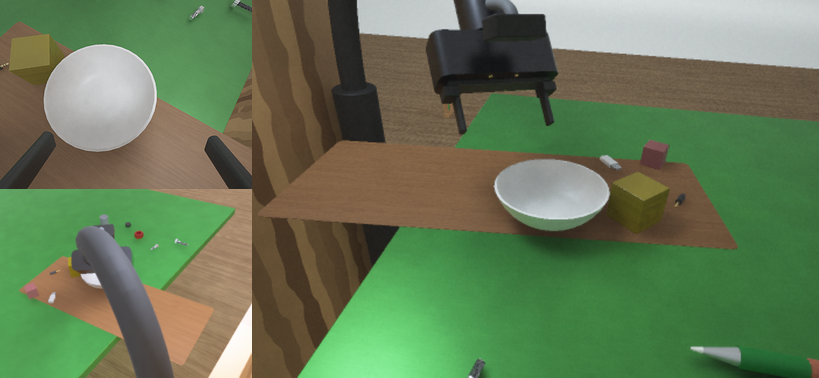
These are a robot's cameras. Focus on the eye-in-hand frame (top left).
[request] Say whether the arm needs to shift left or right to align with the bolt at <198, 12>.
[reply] Right.
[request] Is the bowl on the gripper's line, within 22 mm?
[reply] No.
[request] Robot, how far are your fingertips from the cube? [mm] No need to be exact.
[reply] 167 mm.
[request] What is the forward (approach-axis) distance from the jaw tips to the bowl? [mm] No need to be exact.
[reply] 112 mm.
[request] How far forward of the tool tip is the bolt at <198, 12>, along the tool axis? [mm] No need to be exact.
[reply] 233 mm.
